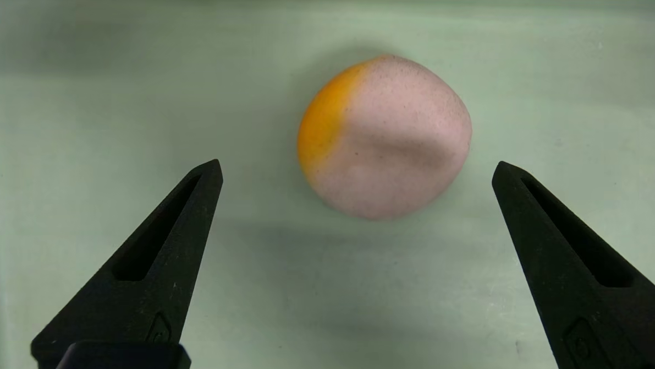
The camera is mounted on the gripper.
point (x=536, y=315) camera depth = 16.2 cm
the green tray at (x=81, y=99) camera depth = 16.9 cm
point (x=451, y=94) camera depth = 12.4 cm
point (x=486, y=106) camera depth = 15.2 cm
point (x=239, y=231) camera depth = 17.0 cm
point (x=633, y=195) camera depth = 15.1 cm
